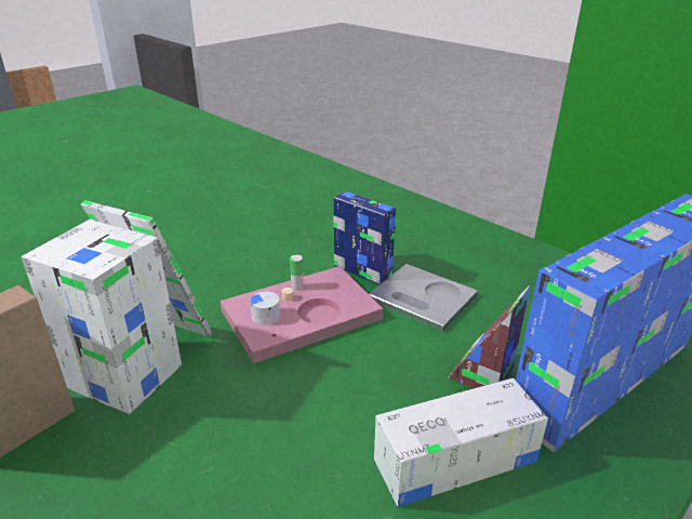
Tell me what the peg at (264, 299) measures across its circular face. 2.9 cm
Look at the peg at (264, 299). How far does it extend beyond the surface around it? 2.2 cm
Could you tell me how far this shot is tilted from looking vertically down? 58 degrees
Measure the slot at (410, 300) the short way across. 1.5 cm
